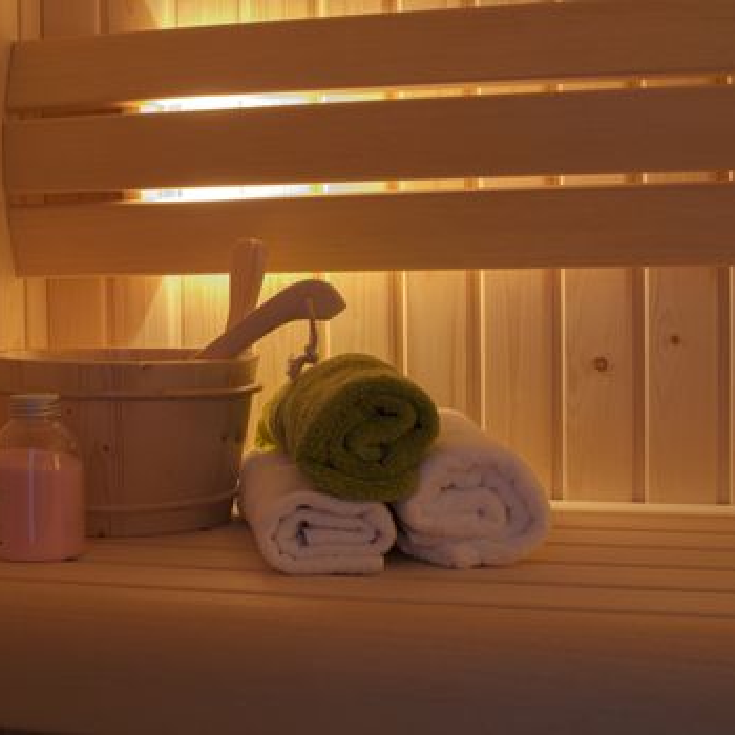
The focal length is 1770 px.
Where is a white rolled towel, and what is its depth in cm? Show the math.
Position in the image: (309, 521)
Opposite edges: (240, 484), (383, 561)
Size in the image = √((383 − 240)² + (561 − 484)²) = 162 px
Actual size ≈ 14.0 cm
Depth = focal length × actual size / size in the image = 1770 × 14.0 / 162 = 153.0 cm
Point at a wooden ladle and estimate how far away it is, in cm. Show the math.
Position in the image: (276, 316)
Opposite edges: (194, 358), (334, 288)
Size in the image = √((334 − 194)² + (358 − 288)²) = 157 px
Actual size ≈ 14.9 cm
Depth = focal length × actual size / size in the image = 1770 × 14.9 / 157 = 168.0 cm
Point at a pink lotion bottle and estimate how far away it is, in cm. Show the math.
Position in the image: (36, 484)
Opposite edges: (32, 393), (38, 559)
Size in the image = √((38 − 32)² + (559 − 393)²) = 166 px
Actual size ≈ 14.7 cm
Depth = focal length × actual size / size in the image = 1770 × 14.7 / 166 = 156.7 cm
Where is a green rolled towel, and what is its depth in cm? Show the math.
Position in the image: (351, 427)
Opposite edges: (265, 406), (429, 444)
Size in the image = √((429 − 265)² + (444 − 406)²) = 168 px
Actual size ≈ 14.5 cm
Depth = focal length × actual size / size in the image = 1770 × 14.5 / 168 = 152.8 cm
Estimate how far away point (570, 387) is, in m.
1.926
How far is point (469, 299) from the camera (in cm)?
195.5
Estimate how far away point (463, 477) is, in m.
1.545
